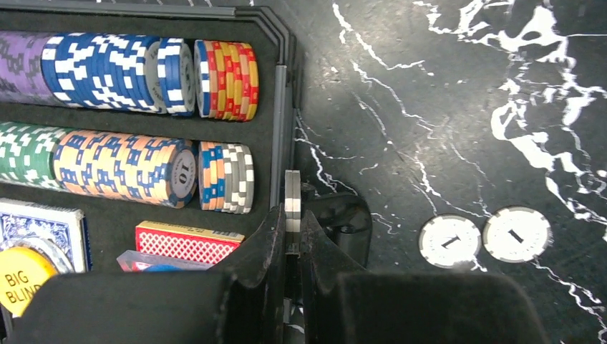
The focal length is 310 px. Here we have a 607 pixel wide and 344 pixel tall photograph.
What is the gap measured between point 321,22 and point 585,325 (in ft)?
0.893

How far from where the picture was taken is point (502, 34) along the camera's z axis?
176 mm

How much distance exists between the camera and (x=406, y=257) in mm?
222

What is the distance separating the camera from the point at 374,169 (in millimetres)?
209

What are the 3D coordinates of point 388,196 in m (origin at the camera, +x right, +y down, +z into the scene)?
(0.062, 0.015, 0.213)

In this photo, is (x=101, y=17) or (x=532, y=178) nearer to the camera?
(x=101, y=17)

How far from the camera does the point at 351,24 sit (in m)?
0.189

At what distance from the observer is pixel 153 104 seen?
0.159 m

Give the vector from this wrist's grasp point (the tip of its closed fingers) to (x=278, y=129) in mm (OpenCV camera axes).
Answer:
(-8, -41, 10)

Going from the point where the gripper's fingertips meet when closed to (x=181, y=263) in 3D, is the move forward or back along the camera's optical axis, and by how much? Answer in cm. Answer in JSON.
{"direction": "forward", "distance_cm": 2.6}

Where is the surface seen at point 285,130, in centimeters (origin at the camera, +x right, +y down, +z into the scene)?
(-0.6, -2.4, 16.9)

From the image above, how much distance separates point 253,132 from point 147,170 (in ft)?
0.192

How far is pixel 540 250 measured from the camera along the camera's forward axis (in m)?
0.202

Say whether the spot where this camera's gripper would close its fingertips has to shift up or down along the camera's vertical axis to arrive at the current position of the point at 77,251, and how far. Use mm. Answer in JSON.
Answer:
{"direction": "down", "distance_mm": 31}

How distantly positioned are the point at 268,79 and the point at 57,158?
0.406 feet

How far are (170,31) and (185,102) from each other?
0.038 m

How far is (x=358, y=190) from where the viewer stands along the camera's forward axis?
0.215 m

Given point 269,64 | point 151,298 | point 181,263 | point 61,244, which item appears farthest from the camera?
point 61,244

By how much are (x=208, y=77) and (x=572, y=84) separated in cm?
20.4

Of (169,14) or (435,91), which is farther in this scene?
(435,91)

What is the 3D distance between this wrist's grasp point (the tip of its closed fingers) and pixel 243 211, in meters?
0.033

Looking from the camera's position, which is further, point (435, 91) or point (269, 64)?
point (435, 91)

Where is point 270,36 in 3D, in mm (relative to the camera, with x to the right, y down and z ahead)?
(-13, -67, 150)

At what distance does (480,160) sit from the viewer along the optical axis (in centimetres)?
19.6

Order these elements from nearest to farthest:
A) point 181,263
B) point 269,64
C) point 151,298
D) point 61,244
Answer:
point 151,298 < point 269,64 < point 181,263 < point 61,244

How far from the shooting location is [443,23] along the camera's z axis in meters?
0.180

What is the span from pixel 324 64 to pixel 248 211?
4.11 inches
